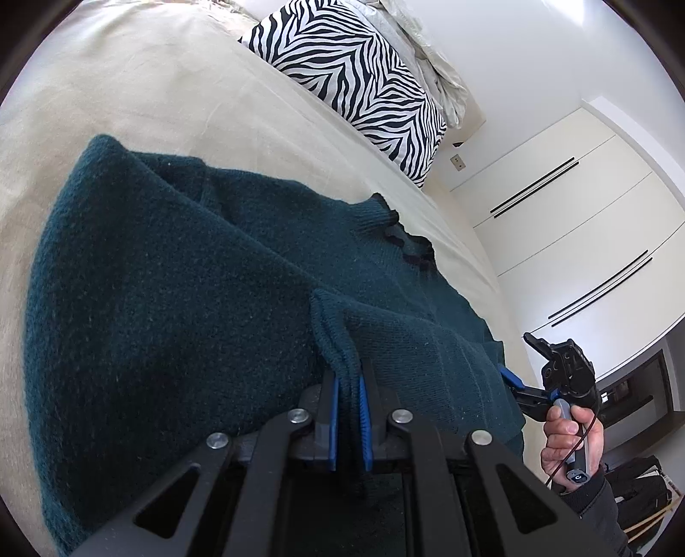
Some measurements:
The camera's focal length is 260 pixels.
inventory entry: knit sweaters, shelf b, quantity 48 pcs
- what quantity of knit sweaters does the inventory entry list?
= the entry lists 48 pcs.
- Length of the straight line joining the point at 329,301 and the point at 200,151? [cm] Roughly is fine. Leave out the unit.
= 11
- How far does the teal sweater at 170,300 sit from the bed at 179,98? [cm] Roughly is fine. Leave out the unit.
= 16
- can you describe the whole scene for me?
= a dark teal knit garment is spread on a cream-covered bed, with gripper jaws at the bottom pinching a fold of it. on the right a hand holds another black and blue gripper device near the far side of the garment. behind are a zebra-striped pillow and white cabinets with long dark handles.
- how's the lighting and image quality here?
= bright and fairly clear, with wide-angle distortion
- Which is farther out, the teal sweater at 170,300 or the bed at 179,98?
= bed
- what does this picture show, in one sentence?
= a gripper is pinching a fold of a dark teal garment on a bed while a hand holds a second gripper at the right.
